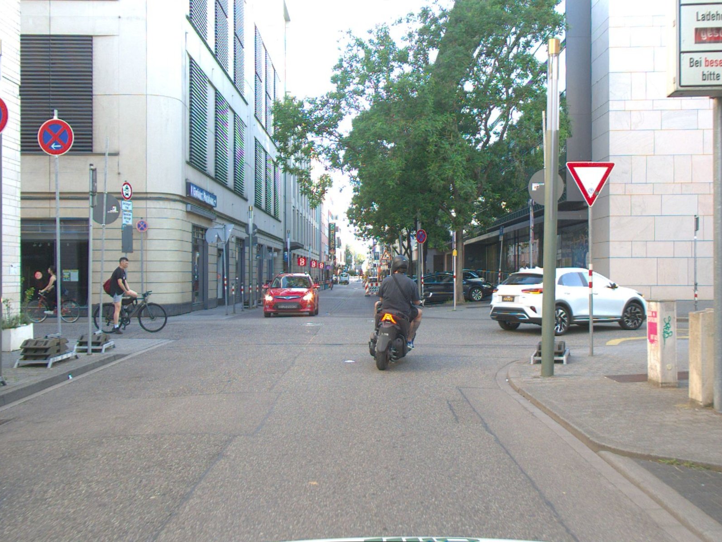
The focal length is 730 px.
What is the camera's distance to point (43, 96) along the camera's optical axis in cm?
2681

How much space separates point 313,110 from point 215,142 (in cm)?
667

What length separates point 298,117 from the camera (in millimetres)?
29413

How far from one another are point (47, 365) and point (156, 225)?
1549 cm

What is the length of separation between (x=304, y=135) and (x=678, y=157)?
15636 millimetres

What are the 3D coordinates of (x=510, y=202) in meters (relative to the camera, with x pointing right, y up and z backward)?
(6.70, 2.93, -32.56)

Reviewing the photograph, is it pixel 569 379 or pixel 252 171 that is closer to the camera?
pixel 569 379

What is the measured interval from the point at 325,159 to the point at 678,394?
27.5 m

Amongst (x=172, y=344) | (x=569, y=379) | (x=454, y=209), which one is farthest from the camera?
(x=454, y=209)

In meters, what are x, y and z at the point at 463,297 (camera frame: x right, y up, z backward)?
(4.57, -1.13, -32.52)

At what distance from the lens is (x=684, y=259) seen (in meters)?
30.0

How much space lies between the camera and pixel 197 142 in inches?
1196

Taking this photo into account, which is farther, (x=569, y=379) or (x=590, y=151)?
(x=590, y=151)

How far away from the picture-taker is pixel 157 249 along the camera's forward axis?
88.0 feet

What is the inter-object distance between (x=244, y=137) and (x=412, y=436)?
1459 inches

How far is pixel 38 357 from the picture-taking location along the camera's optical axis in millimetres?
11684

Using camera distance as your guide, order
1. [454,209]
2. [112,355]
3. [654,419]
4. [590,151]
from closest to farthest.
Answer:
[654,419] → [112,355] → [454,209] → [590,151]

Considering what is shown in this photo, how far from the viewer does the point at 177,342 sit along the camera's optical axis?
1647cm

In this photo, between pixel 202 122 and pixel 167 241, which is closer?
pixel 167 241

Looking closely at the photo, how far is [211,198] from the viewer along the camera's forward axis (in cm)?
3210

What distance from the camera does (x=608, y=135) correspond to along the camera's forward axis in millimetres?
30353

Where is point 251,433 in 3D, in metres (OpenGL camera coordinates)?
(-1.02, -1.44, -6.82)

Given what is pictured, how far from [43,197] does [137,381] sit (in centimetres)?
1873
